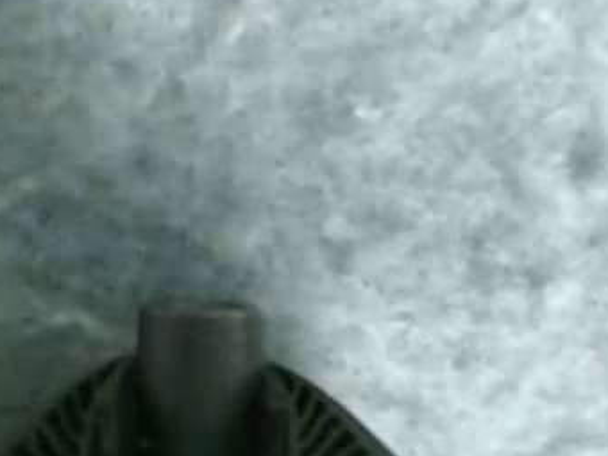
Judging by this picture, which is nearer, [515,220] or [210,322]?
[210,322]

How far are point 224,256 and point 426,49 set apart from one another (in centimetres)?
4.9

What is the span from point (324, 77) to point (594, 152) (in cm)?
4.8

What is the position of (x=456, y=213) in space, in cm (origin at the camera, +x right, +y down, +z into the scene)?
(2.5, -0.2, 13.6)

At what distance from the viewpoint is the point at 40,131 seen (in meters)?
0.13

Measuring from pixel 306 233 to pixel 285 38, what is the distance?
1.31 inches

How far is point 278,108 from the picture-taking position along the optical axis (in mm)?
135

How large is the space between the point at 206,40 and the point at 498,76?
50 millimetres

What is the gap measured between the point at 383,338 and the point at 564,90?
5.3 centimetres

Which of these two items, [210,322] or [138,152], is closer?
[210,322]

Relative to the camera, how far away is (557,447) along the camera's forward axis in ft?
0.44

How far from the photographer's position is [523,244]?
5.40 inches

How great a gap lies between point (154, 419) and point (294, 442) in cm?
2.0

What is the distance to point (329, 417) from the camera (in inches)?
4.29

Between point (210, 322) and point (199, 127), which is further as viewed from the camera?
point (199, 127)

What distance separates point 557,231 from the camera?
0.455ft

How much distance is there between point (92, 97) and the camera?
13.2 cm

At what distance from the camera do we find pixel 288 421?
11.0 cm

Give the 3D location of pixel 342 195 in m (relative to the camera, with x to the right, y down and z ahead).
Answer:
(0.006, -0.005, 0.134)

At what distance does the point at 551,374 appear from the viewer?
135mm

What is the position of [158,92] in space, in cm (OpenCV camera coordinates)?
(-2.4, -2.3, 13.3)
